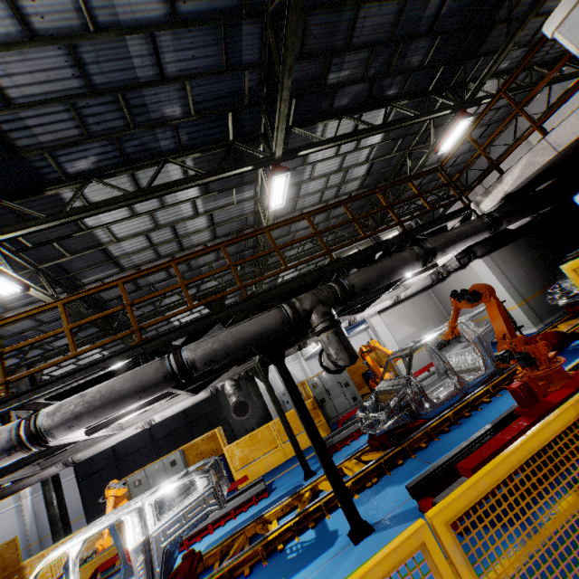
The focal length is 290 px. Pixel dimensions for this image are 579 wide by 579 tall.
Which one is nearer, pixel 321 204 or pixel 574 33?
pixel 574 33

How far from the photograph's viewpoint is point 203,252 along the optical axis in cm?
580

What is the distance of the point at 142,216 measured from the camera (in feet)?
30.7

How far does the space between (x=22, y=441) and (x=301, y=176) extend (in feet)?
35.5

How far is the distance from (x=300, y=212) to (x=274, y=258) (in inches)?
162

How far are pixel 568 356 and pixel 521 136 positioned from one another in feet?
47.7

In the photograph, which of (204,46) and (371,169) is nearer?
(204,46)

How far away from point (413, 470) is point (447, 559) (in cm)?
468

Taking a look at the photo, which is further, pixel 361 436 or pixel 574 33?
pixel 361 436

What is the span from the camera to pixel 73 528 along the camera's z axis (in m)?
21.9

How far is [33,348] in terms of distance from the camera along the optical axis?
13.3 meters

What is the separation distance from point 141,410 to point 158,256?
6.85 meters

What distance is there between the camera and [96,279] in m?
11.1

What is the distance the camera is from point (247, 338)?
4707mm

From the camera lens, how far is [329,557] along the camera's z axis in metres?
4.26

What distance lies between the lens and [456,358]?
8.28m

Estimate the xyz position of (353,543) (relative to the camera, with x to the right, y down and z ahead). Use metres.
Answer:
(0.94, 3.76, 4.29)

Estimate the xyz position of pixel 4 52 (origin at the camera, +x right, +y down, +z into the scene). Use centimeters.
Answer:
(-468, -391, 477)

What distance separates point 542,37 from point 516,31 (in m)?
5.18

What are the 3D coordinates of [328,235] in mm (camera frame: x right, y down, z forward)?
(2434, -3329, 17906)

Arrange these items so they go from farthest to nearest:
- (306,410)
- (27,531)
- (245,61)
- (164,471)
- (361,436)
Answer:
(27,531) > (164,471) > (361,436) > (245,61) > (306,410)

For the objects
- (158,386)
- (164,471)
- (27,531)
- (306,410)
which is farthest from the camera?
(27,531)

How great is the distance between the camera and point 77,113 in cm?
595
